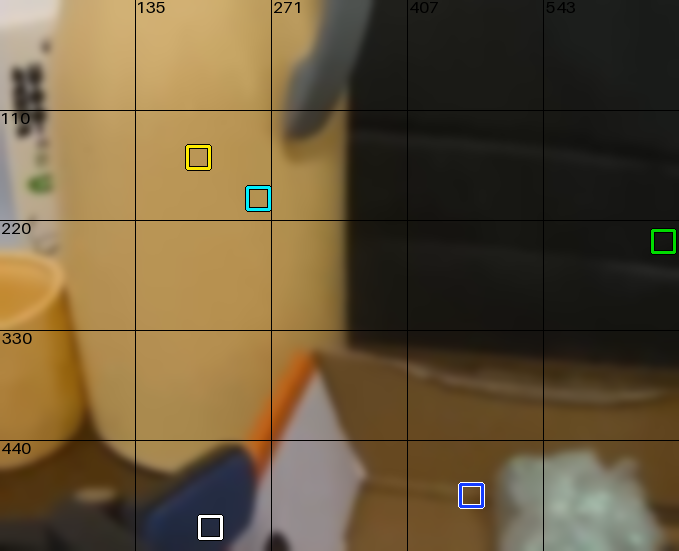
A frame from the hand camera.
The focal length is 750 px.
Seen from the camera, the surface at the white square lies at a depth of 12.5cm.
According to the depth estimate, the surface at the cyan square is 29.3cm from the camera.
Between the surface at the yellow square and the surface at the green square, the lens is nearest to the surface at the yellow square.
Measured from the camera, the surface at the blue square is 31.7cm away.
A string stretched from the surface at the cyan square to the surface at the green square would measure 24.0cm.
